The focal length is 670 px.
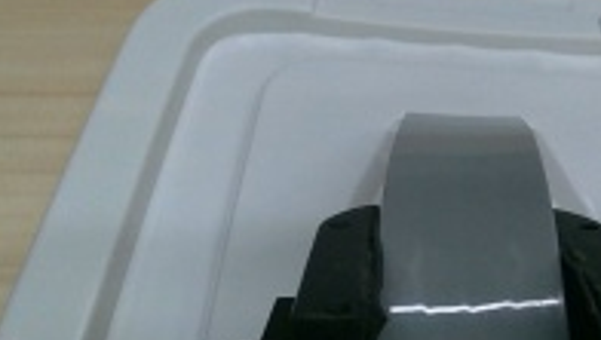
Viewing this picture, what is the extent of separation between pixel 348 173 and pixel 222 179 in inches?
1.20

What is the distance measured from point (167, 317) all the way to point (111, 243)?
21 mm

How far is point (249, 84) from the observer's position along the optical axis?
182 mm

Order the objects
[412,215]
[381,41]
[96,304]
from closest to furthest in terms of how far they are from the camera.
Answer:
[412,215], [96,304], [381,41]

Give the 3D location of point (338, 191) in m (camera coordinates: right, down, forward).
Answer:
(0.010, 0.005, 0.162)

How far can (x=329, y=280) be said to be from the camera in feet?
0.28

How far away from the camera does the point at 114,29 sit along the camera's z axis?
0.20 metres

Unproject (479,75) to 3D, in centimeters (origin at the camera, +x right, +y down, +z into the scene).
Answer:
(4.9, -2.6, 17.8)

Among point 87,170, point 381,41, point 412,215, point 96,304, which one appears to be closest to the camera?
point 412,215

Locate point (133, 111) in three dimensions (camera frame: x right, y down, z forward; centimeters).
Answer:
(-4.0, -1.4, 17.5)

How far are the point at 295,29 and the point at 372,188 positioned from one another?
5.5 cm

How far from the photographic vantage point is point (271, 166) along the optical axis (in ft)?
0.55

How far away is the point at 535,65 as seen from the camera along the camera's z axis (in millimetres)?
179

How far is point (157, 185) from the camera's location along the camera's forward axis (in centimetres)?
16.4

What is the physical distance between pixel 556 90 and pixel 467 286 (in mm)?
106

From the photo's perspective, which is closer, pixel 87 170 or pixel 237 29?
pixel 87 170

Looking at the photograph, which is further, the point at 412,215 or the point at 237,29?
the point at 237,29

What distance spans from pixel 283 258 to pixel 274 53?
6.3 cm

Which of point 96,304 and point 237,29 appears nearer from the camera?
point 96,304

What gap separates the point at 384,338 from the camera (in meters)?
0.08

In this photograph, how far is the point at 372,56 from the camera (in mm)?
185

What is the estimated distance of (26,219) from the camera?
0.544 ft

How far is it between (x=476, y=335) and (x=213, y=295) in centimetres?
7.9
